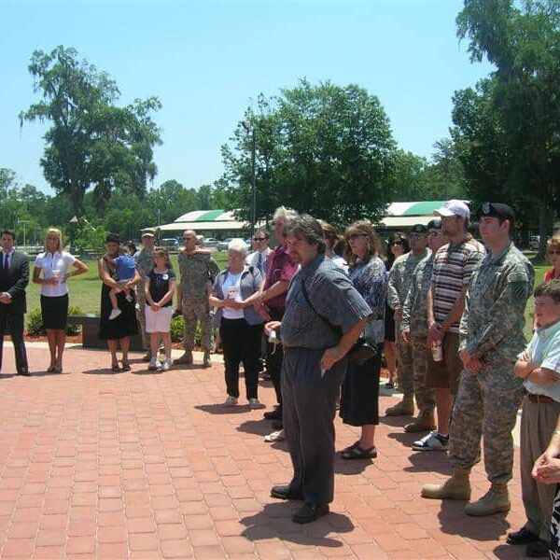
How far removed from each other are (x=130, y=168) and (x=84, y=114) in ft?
18.2

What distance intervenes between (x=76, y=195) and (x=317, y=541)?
57734mm

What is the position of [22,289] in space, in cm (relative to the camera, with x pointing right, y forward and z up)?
(-339, 934, -13)

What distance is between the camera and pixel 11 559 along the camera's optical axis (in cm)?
388

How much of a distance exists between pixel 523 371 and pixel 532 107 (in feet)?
136

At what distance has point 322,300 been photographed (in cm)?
433

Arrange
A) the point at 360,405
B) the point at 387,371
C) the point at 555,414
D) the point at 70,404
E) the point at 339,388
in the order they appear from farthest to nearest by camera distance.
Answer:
the point at 387,371
the point at 70,404
the point at 360,405
the point at 339,388
the point at 555,414

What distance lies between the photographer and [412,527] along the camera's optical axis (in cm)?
434

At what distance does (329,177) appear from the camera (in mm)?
51469

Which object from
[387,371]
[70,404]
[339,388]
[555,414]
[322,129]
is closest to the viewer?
[555,414]

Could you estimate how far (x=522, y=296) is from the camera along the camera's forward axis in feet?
13.9

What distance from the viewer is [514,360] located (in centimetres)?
429

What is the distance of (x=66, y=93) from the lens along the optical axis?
2162 inches

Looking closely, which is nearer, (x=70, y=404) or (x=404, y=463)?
(x=404, y=463)

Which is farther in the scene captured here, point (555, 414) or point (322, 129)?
point (322, 129)

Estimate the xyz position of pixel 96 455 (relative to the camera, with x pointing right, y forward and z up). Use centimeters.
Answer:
(-152, 587, -145)

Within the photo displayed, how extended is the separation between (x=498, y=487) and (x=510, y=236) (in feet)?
5.22

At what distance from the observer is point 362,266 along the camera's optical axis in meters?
5.85

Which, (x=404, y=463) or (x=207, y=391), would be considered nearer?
(x=404, y=463)

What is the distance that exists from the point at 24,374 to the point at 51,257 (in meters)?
1.60

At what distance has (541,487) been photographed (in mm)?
3834

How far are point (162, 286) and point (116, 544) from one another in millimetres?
5802

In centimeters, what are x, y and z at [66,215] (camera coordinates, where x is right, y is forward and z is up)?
(-2334, 7750, 710)
